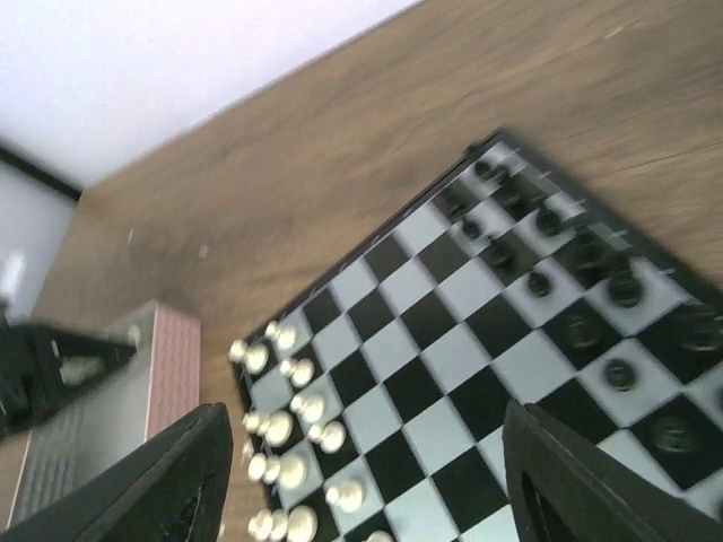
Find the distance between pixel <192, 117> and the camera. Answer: Somewhere near 66.9 cm.
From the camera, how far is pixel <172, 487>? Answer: I'd say 7.2 cm.
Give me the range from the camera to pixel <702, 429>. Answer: That's 18.9 cm.
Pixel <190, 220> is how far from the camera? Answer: Pixel <190, 220> sits about 53.2 cm away.
